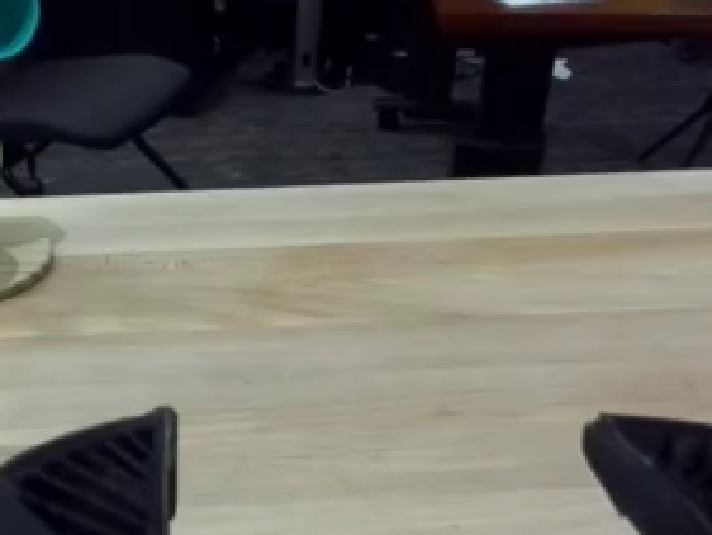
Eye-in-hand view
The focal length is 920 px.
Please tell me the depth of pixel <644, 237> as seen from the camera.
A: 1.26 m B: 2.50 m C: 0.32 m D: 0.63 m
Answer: D
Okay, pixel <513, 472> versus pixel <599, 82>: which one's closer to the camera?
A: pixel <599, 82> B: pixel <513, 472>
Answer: B
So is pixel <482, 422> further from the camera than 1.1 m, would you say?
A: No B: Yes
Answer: A
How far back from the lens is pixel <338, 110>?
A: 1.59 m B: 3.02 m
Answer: B
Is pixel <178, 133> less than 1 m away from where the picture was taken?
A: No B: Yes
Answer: A
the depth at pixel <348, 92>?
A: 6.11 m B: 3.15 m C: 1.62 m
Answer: B
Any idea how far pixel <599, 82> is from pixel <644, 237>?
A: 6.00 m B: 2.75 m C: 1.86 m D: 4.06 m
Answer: B
